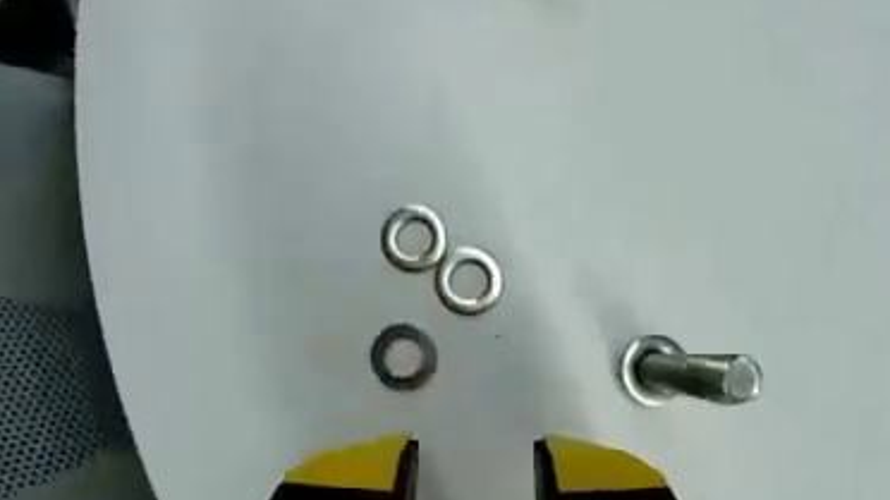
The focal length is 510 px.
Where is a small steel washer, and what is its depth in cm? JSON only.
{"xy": [470, 305], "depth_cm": 14.2}
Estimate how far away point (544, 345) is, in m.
0.138
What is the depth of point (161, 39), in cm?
18.3
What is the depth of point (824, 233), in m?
0.136
